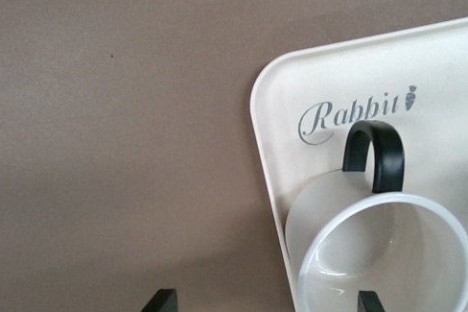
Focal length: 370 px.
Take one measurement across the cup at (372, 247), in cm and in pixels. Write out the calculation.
Physical size ≈ 8.7 cm
Edge pixels: (296, 301), (438, 202)
Size in the image = √((438 - 296)² + (301 - 202)²) = 173 px
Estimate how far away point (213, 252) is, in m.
0.268
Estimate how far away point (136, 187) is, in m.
0.251
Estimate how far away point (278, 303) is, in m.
0.283
